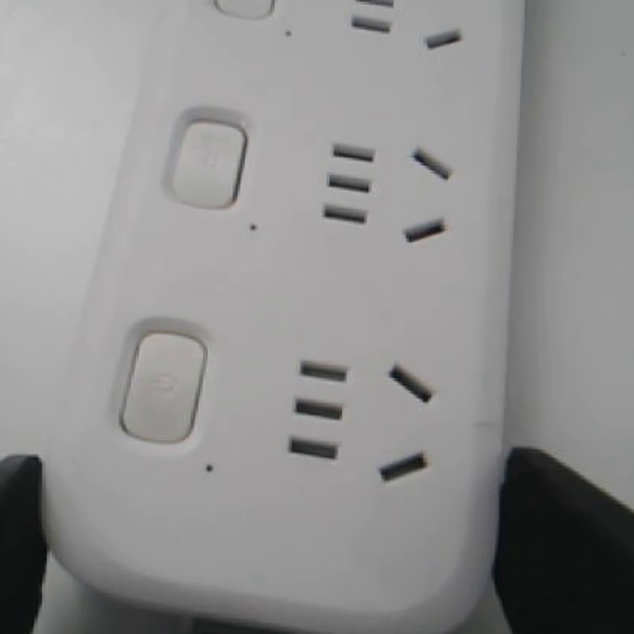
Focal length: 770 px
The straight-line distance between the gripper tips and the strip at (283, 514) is 0.010 m.
